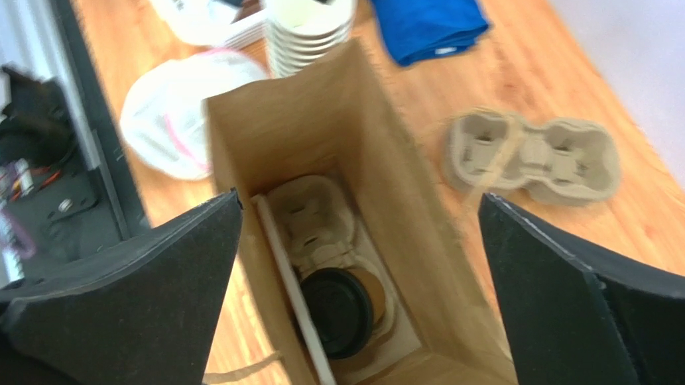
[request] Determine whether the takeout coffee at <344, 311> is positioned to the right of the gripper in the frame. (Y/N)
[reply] N.
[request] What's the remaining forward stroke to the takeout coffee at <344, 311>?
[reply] Close to 6.5 cm.
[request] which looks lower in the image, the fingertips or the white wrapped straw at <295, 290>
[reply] The white wrapped straw at <295, 290> is lower in the image.
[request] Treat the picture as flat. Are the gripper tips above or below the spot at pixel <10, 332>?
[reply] In the picture, the gripper tips are above the spot at pixel <10, 332>.
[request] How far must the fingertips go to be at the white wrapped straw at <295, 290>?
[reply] 30.1 cm in a straight line.
